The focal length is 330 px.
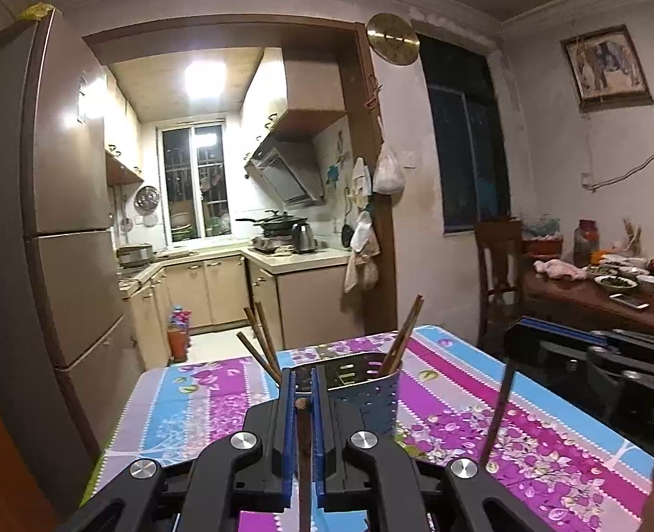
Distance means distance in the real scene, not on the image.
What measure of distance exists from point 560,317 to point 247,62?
264.4 centimetres

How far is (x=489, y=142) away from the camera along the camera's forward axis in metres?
2.059

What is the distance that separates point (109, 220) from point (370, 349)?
3.565 ft

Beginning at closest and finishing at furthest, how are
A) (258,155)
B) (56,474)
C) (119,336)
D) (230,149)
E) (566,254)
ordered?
1. (56,474)
2. (119,336)
3. (566,254)
4. (258,155)
5. (230,149)

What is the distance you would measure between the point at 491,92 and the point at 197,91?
2.531 m

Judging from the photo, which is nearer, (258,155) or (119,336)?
(119,336)

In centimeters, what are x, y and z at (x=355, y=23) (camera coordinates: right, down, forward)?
(19.0, -137.7, 147.1)

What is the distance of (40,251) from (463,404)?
3.215 feet

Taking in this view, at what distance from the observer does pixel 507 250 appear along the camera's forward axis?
1.963 metres

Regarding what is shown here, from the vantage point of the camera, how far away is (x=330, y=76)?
1.751 metres

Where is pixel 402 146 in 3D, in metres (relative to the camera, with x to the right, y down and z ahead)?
(0.411, -0.639, 1.644)

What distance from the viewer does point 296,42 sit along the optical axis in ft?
5.170

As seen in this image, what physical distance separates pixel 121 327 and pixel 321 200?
5.725ft

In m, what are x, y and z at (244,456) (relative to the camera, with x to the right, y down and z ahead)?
(-0.020, 0.048, 0.070)

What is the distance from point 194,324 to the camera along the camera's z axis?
118.63 inches

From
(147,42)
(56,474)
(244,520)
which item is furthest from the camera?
(147,42)

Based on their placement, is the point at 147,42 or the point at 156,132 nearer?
the point at 147,42

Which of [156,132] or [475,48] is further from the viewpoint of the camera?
[156,132]

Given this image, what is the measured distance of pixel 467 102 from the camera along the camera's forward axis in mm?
1940

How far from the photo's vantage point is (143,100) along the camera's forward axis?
2415mm

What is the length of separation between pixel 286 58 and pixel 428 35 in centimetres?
101.9

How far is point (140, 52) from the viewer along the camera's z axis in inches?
49.89

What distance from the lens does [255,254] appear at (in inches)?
98.80
